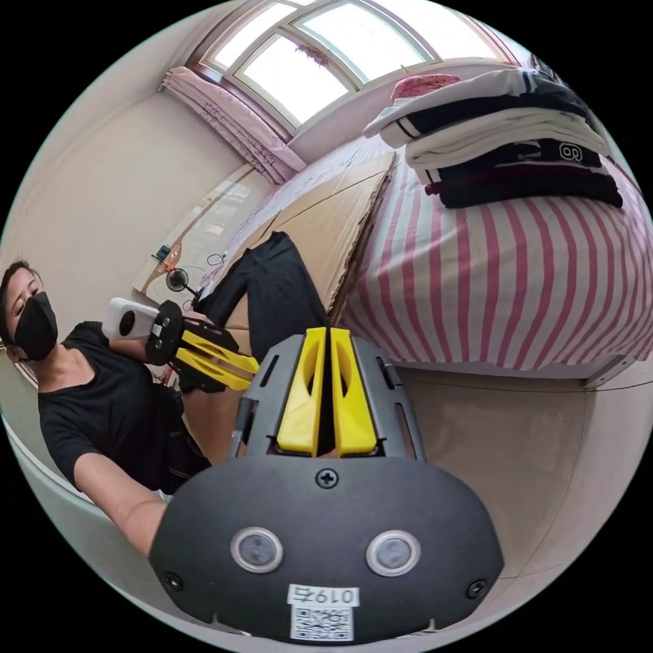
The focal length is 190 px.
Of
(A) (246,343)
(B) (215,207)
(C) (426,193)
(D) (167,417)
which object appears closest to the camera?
(C) (426,193)

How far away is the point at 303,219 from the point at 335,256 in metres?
0.346

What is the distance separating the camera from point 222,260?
138.4 cm

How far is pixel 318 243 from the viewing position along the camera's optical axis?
0.337 meters

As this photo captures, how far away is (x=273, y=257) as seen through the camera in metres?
0.468

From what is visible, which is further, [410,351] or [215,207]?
[215,207]

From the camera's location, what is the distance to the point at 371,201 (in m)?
0.307

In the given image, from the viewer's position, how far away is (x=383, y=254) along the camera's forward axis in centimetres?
25.2

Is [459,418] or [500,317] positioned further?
[459,418]

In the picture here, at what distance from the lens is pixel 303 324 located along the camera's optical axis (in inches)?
9.06

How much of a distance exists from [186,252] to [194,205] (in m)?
0.541

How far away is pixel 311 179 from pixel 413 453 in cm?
144.1

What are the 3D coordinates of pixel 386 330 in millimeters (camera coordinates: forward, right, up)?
(322, 99, 1)

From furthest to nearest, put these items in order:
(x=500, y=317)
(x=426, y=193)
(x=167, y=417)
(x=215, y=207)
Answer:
(x=215, y=207) → (x=167, y=417) → (x=426, y=193) → (x=500, y=317)

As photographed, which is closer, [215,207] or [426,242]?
[426,242]

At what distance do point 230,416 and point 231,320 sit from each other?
10.14 inches

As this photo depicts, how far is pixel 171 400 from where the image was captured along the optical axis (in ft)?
1.538

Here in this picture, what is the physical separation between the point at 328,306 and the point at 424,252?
13.7 cm

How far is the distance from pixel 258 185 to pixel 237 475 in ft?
8.477

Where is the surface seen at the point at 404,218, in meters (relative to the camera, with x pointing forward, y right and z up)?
(0.258, 0.119, 0.178)

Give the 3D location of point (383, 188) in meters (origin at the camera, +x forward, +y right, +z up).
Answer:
(0.336, 0.117, 0.306)

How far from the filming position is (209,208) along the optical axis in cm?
145.6

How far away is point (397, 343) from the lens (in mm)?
347
